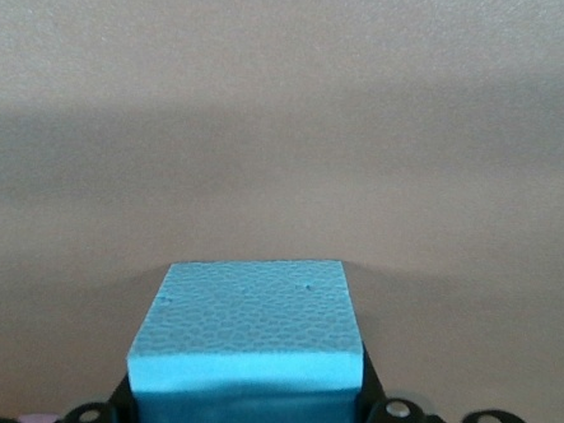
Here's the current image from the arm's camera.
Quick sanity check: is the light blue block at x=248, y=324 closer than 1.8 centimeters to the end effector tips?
No.

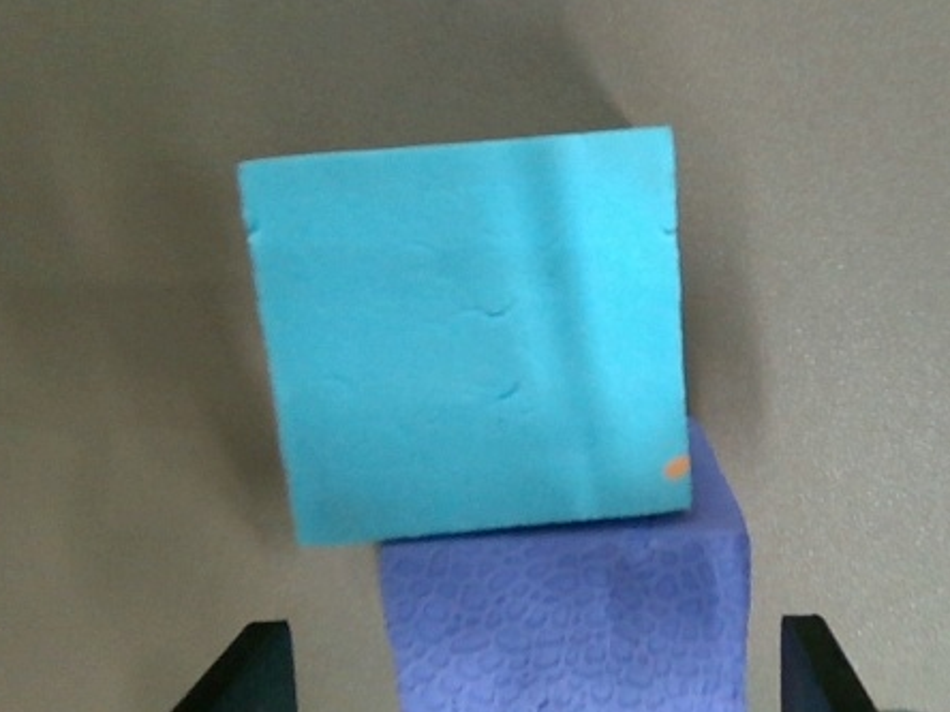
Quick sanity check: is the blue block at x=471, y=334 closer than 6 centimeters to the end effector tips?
No.

